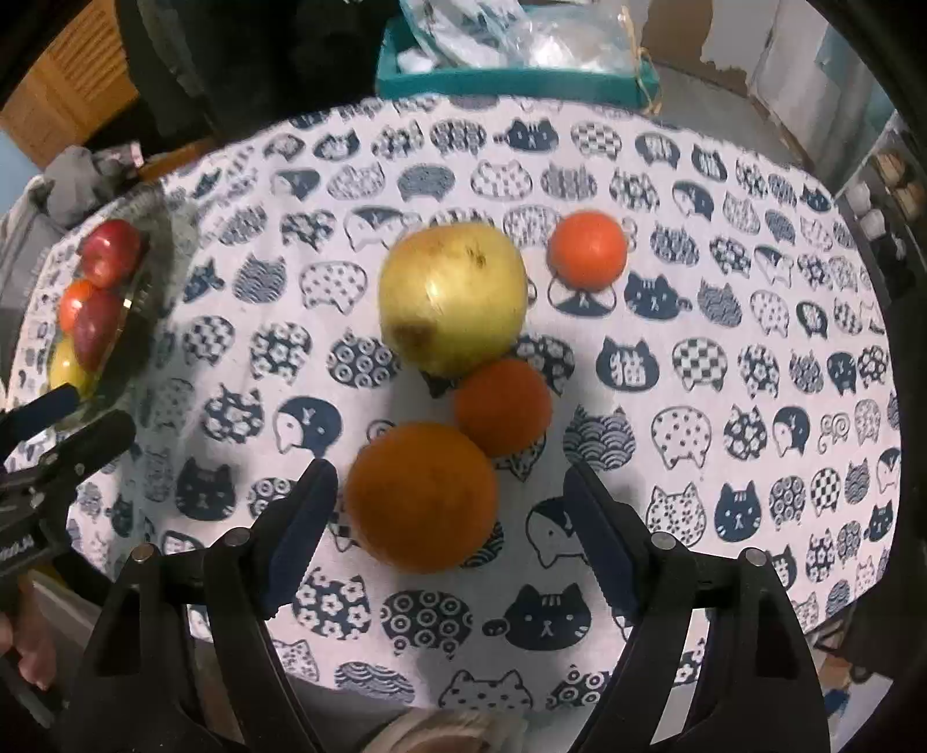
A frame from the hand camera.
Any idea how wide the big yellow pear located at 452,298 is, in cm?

6.4 cm

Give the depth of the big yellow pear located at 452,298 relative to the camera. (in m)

0.135 m

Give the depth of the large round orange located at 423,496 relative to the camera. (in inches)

4.5 in

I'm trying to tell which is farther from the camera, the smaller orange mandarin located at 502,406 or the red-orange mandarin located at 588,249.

The red-orange mandarin

